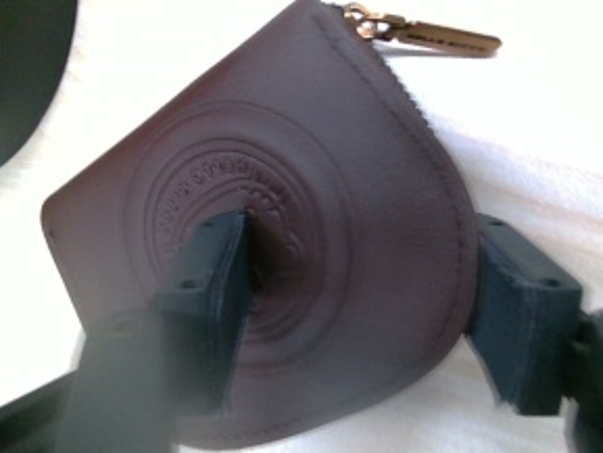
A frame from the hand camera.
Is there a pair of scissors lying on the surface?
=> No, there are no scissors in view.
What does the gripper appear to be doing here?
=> Grasping a small brown zip pouch
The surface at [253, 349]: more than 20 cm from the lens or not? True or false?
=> False.
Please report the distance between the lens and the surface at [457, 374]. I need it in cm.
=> ~12.6 cm.
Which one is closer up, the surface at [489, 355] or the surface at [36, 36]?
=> The surface at [489, 355].
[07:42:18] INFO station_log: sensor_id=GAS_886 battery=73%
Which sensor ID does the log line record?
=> The log line records the sensor ID GAS_886.
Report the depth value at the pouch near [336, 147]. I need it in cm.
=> ~9.6 cm.
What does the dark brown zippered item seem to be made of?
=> Leather or imitation leather
